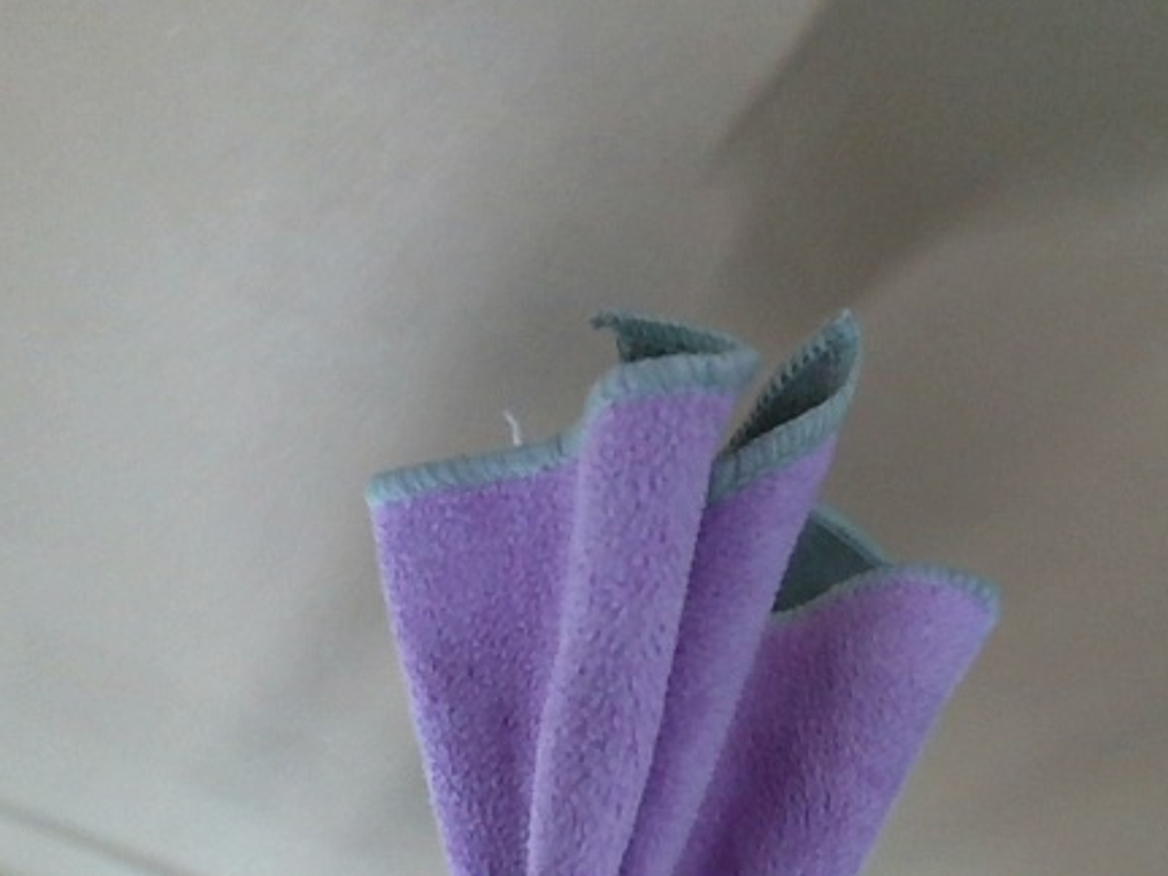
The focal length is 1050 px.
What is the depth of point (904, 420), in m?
0.356
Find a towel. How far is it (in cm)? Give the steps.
Location: (679, 688)
Endpoints: (422, 746), (993, 613)
Span in pixels = sqrt((993 - 422)^2 + (746 - 613)^2) = 586 px
Actual span ≈ 9.1 cm
Depth = focal length * actual span / span in pixels = 1050 * 9.1 / 586 = 16.3 cm
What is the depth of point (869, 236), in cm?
31.1
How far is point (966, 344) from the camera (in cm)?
33.3
